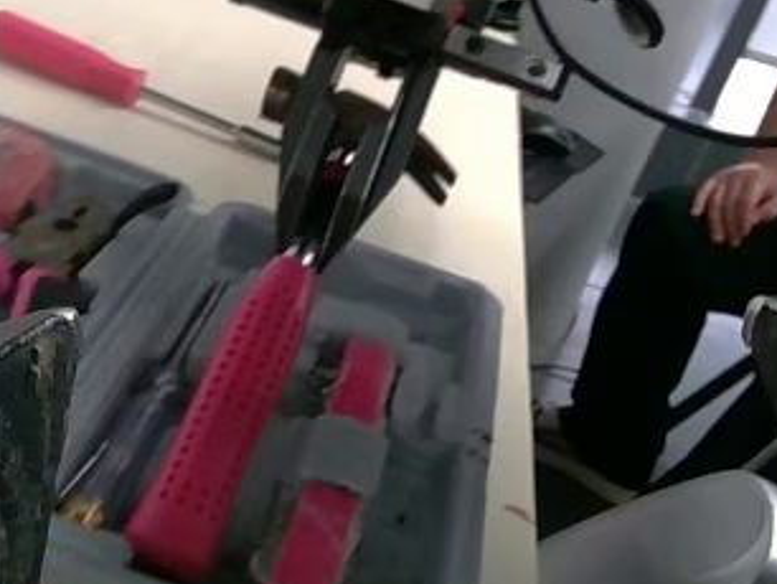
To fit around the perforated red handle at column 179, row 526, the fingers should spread 0.020 metres.
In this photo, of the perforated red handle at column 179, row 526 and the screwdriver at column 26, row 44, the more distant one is the screwdriver.
